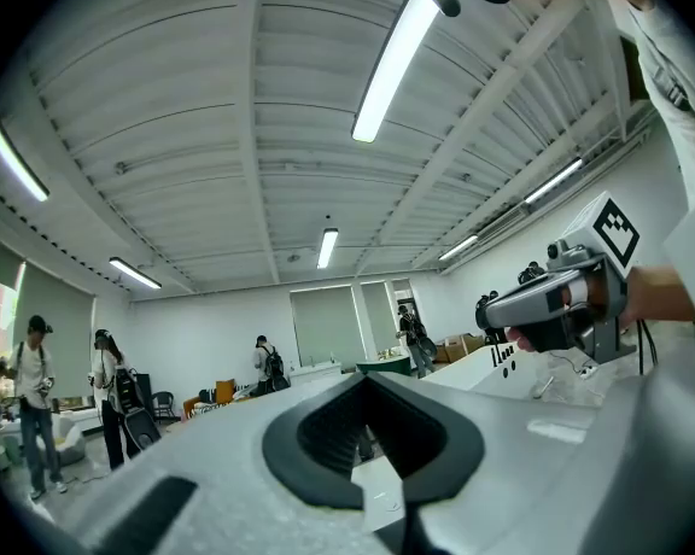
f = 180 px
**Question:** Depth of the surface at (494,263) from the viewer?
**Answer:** Along the camera's viewing axis, the surface at (494,263) is 13.1 ft out.

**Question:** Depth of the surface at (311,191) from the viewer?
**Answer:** Along the camera's viewing axis, the surface at (311,191) is 6.8 ft out.

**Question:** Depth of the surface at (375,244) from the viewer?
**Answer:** Along the camera's viewing axis, the surface at (375,244) is 11.3 ft out.

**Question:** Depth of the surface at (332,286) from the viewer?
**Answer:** Along the camera's viewing axis, the surface at (332,286) is 15.4 ft out.

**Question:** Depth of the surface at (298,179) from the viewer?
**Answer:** Along the camera's viewing axis, the surface at (298,179) is 6.2 ft out.

